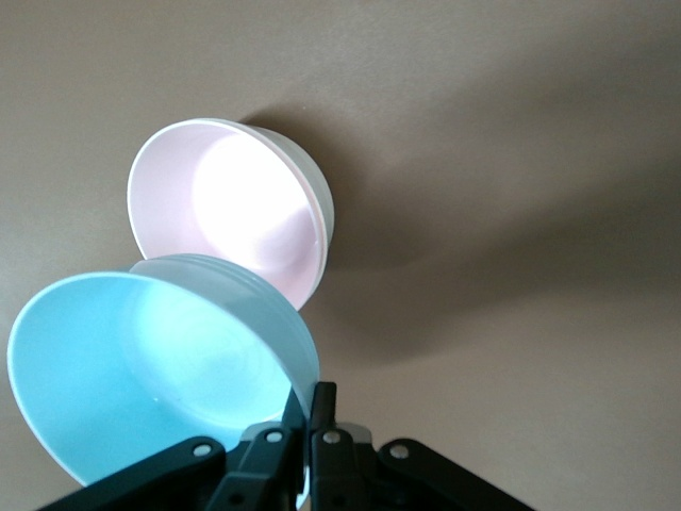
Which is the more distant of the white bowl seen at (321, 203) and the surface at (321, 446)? It's the white bowl seen at (321, 203).
